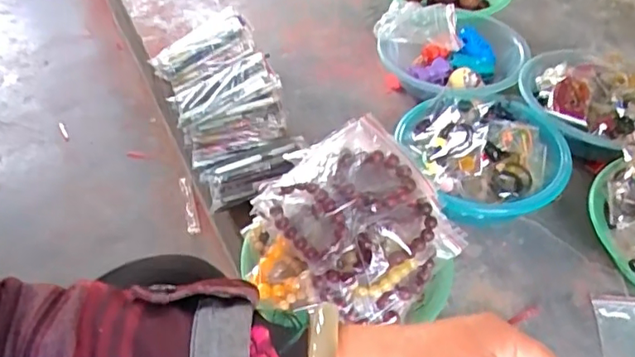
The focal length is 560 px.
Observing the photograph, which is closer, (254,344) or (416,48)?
(254,344)

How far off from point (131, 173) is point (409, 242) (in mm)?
743

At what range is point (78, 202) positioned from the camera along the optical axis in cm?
112.1

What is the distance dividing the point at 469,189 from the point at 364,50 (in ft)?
1.480

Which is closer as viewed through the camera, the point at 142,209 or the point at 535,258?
the point at 535,258

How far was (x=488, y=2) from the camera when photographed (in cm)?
104.2

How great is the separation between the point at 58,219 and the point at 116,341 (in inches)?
34.55

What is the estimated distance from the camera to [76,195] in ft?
3.704

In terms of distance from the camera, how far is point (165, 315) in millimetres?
295

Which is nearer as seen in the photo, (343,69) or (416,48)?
(416,48)

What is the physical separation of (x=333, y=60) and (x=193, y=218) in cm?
39.4

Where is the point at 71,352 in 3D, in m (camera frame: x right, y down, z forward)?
(-0.123, 0.087, 0.279)

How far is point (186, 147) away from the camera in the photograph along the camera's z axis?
2.961ft

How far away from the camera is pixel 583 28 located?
3.461 ft

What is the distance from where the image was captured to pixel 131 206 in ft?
3.623

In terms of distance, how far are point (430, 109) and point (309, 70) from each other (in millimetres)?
327

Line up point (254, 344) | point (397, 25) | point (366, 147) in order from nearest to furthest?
point (254, 344) < point (366, 147) < point (397, 25)

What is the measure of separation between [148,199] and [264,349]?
0.906 metres

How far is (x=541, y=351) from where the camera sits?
29.0 cm

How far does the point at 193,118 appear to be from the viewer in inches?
32.47

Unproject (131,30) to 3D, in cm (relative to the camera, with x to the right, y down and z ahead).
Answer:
(-44.8, -35.7, 132.9)

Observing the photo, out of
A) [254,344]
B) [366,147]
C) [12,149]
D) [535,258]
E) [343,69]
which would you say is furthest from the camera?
[12,149]

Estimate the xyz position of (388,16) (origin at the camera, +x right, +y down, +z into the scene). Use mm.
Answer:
(117, -267, 927)
